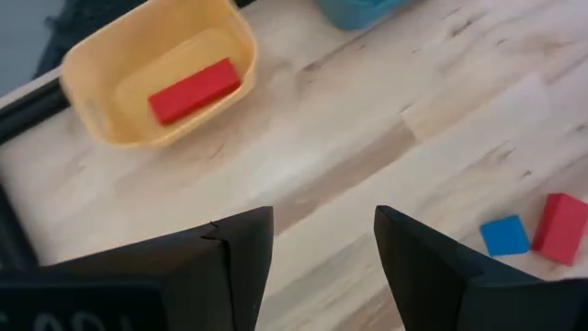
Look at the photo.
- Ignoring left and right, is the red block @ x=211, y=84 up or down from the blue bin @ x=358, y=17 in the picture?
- Down.
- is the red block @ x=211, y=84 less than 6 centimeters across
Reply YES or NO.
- YES.
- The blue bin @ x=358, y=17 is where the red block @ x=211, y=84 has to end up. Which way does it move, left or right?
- Right.
